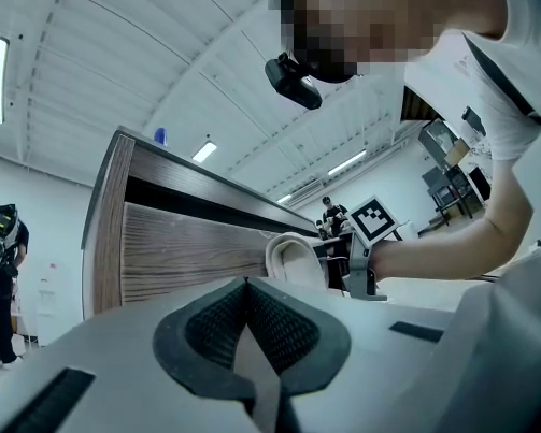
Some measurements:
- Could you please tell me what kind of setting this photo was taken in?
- A large indoor room
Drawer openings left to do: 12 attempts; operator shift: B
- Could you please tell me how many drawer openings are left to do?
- 12 attempts
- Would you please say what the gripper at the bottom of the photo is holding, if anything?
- Nothing that can be seen
- Work out how far the spot seen at <293, 259> is from the camera's viewpoint.
- 26.9 cm
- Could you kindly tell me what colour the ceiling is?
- The ceiling is white.
